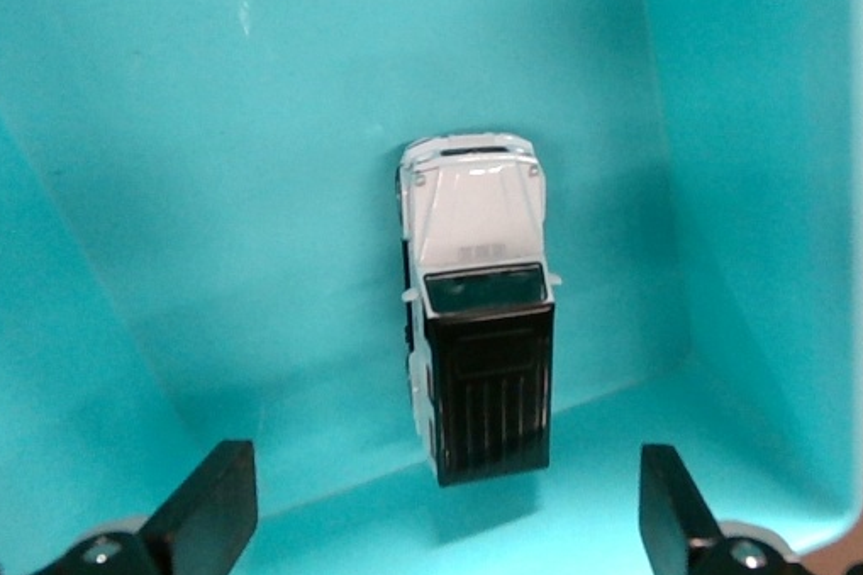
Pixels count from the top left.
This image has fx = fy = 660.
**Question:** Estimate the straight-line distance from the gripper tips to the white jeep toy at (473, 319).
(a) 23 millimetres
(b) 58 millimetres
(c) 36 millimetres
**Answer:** (b) 58 millimetres

